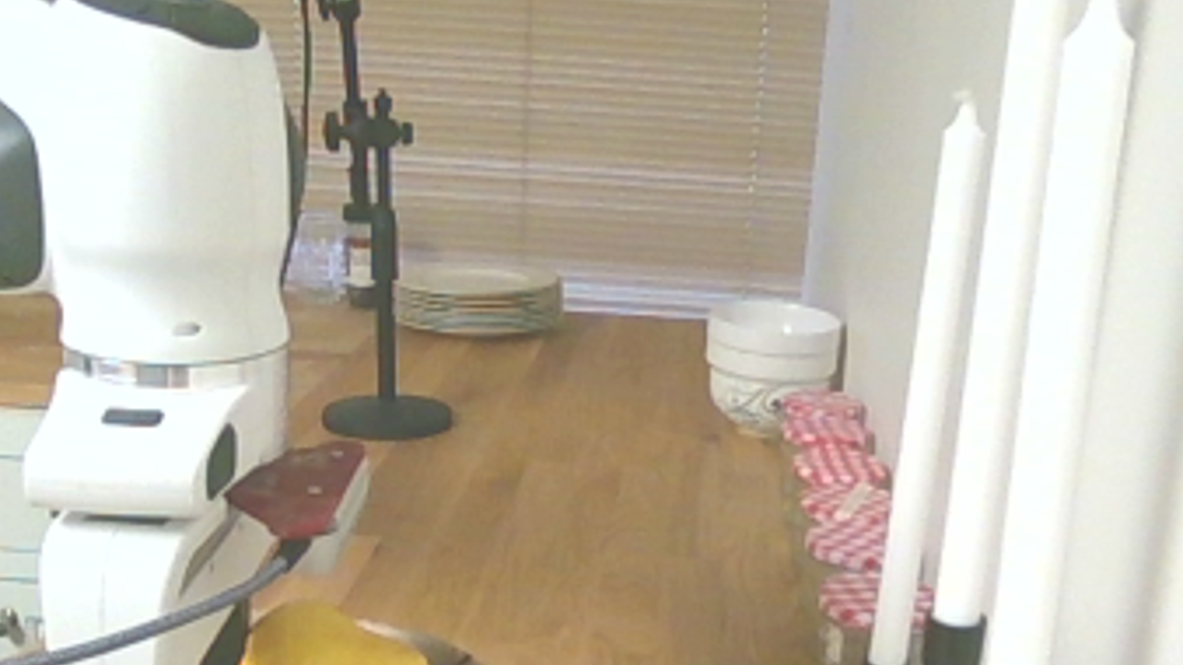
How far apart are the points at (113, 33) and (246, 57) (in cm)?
4.6
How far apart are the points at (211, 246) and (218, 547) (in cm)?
13.2
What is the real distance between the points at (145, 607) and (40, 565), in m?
0.040
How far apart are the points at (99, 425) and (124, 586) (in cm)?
6.1
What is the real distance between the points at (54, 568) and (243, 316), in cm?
11.5
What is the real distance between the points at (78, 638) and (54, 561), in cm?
2.8
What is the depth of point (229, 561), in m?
0.581
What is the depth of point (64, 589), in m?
0.480
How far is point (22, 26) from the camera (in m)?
0.663
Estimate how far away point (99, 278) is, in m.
0.503
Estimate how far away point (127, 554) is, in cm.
48.0
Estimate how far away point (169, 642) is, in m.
0.509
